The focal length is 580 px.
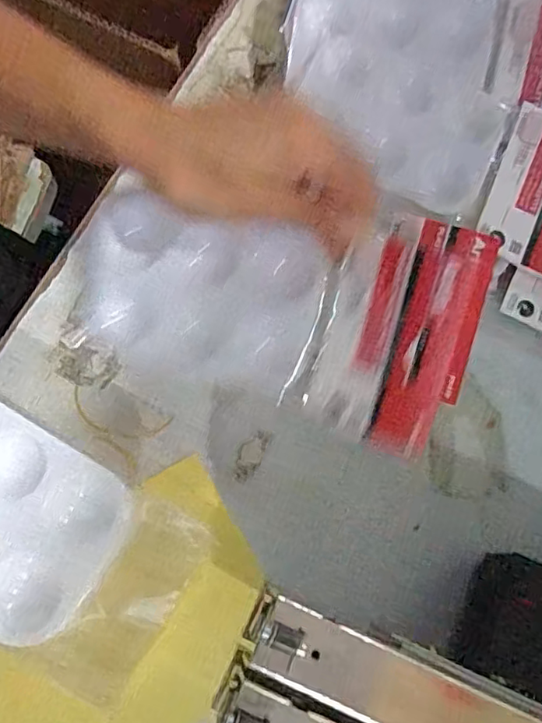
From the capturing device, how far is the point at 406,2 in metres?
0.36

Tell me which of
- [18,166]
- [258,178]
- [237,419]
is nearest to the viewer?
[258,178]

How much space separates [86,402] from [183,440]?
6.1 cm

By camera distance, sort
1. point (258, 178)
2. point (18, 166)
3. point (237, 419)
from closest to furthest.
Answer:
point (258, 178)
point (237, 419)
point (18, 166)

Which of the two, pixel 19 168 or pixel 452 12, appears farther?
pixel 19 168

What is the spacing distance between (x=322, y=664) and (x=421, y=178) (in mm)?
272

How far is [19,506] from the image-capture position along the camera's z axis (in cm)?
27.6

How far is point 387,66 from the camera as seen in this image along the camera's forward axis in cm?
35.5

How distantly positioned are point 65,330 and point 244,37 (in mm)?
249

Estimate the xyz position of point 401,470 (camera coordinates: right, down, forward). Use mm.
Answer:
(75, 63, 332)

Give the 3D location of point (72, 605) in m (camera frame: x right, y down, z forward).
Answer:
(-0.091, 0.112, 0.266)

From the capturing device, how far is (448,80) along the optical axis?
35.6 cm

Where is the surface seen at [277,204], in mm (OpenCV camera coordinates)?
(3, -73, 270)

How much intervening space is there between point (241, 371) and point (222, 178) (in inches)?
4.29

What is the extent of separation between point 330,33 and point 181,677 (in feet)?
1.25

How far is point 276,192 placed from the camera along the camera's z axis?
0.27 m

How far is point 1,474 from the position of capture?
0.919 ft

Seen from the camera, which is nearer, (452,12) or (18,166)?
(452,12)

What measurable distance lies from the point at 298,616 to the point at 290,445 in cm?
13.7

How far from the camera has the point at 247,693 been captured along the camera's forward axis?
0.19 metres

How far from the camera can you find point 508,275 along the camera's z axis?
352 millimetres

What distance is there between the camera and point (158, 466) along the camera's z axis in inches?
12.87
